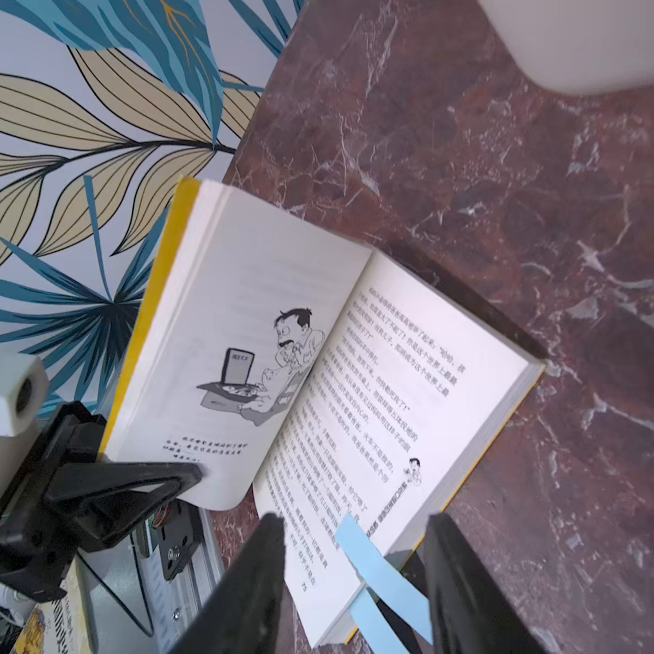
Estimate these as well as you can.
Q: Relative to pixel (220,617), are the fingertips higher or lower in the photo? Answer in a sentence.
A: In the photo, the fingertips appear higher than pixel (220,617).
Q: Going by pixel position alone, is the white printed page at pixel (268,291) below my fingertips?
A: No.
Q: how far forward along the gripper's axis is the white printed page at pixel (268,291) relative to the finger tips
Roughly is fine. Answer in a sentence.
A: Moving straight along its axis, the tool tip reaches the level of the white printed page at pixel (268,291) after 13 centimetres.
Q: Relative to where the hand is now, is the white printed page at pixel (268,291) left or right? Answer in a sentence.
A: To grasp the white printed page at pixel (268,291), the jaws have to slide left.
